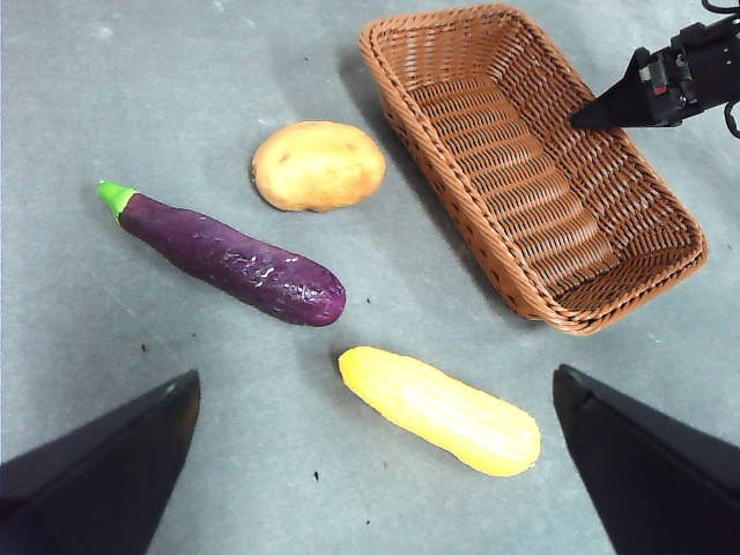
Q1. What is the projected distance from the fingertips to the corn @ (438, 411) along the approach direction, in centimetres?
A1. 14.5 centimetres

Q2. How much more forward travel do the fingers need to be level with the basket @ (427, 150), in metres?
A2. 0.277 metres

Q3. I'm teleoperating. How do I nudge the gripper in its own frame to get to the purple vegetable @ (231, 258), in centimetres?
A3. 8.8 centimetres to the left, 2.7 centimetres down, 18.4 centimetres forward

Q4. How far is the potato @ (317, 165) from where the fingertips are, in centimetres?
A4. 24.9 centimetres

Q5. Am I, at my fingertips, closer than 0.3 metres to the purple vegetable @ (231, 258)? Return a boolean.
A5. True

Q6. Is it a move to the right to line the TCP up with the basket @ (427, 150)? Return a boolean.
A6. True

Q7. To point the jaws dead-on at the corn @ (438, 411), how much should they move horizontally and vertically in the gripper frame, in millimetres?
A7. 35 millimetres to the right, 108 millimetres down

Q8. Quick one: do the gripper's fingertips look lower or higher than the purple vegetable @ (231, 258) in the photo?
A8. Lower

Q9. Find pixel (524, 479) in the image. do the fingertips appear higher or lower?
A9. Higher

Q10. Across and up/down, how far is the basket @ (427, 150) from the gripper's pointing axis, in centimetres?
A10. 3.5 centimetres to the right, 2.5 centimetres up

